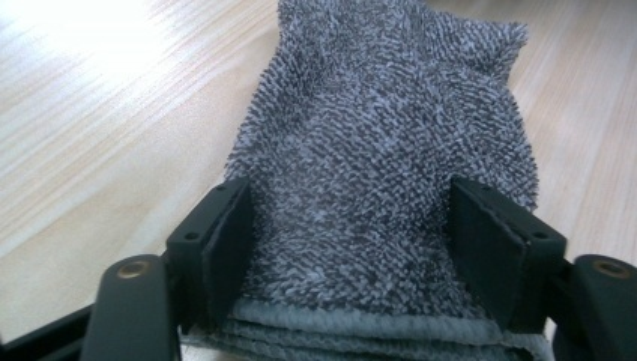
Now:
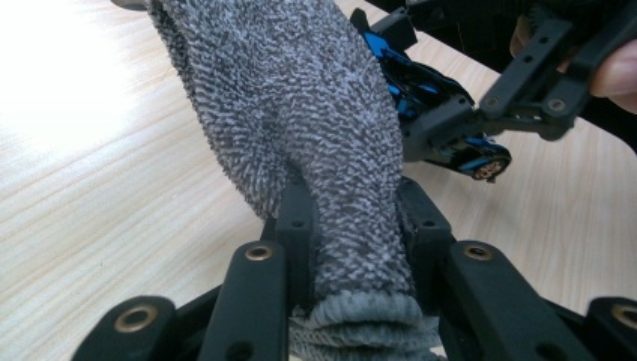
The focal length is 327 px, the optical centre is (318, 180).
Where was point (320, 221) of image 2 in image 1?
moved
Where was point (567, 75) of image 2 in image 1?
out of view
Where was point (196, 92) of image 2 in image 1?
moved
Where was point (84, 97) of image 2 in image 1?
out of view
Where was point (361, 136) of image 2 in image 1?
moved
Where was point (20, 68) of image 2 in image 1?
out of view
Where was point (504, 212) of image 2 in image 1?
out of view
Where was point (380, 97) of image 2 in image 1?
moved
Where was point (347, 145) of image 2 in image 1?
moved
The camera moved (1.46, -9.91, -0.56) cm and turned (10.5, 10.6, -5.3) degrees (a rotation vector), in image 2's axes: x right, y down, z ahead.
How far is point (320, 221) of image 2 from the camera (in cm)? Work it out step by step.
Match in image 1: it moved, so can't triangulate
Estimated depth ≈ 8.9 cm
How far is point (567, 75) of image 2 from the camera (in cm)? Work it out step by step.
Match in image 1: out of view, so can't triangulate
Estimated depth ≈ 12.7 cm
